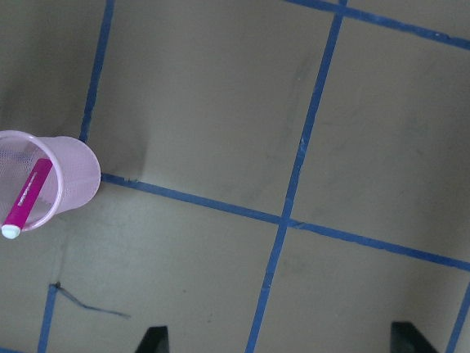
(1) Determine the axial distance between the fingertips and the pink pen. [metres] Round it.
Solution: About 0.17 m
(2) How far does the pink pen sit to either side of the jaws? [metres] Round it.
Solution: Left 0.22 m
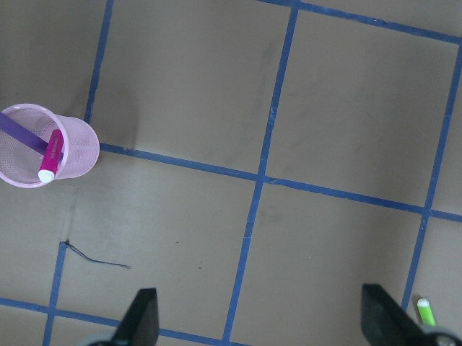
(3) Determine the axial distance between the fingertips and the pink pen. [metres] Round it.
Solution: About 0.18 m
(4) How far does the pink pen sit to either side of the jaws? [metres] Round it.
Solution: Left 0.20 m
